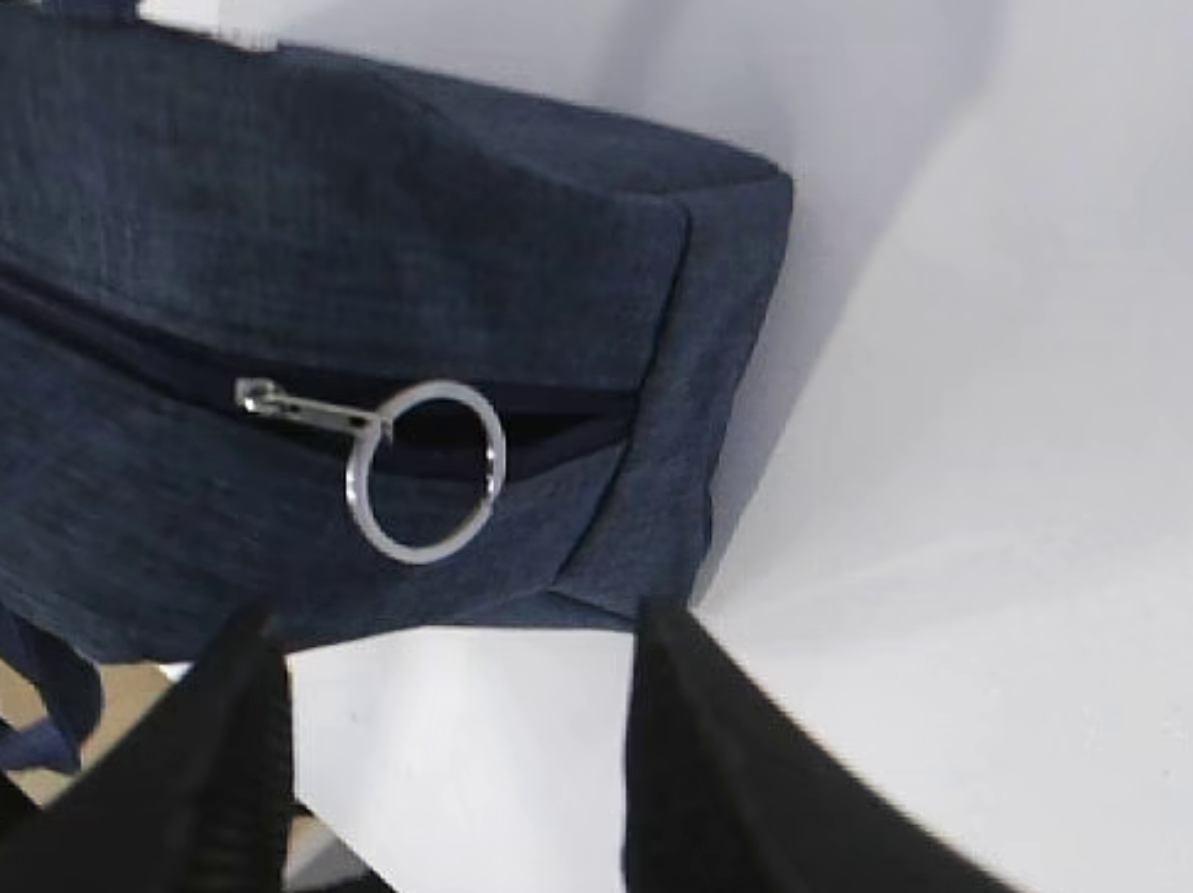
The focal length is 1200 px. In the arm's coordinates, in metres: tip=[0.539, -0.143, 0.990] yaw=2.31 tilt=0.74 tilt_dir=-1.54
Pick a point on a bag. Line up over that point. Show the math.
Bag: at (177, 327)
Where the gripper would land: (933, 551)
Gap right in the image ≈ -0.078 m
Gap up in the image ≈ 0.045 m
Image right, in the arm's axes = (cos(yaw), sin(yaw)) = (cos(2.31), sin(2.31)) = (-0.674, 0.739)
Image up, in the arm's axes = (-sin(yaw), cos(yaw)) = (-0.739, -0.674)
Move = gap right * image right + gap up * image up = -0.078 * (-0.674, 0.739) + 0.045 * (-0.739, -0.674) = (0.019, -0.088) m
Goal = tip + move = (0.539, -0.143) + (0.019, -0.088) = (0.558, -0.231) m
Length of the move = sqrt(0.019^2 + (-0.088)^2) = 0.090 m
Lined up before moving (within 0.02 m)? 0.090 >= 0.02, so no
